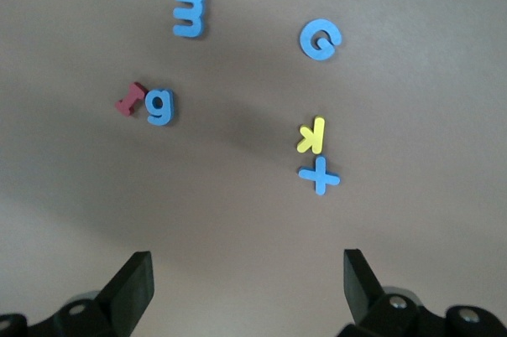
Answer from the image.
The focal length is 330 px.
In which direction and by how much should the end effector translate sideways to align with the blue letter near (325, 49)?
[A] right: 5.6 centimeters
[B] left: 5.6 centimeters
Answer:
A
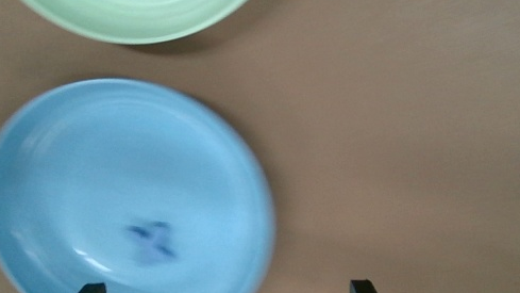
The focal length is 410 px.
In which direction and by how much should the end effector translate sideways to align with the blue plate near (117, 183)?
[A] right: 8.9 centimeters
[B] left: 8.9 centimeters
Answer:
B
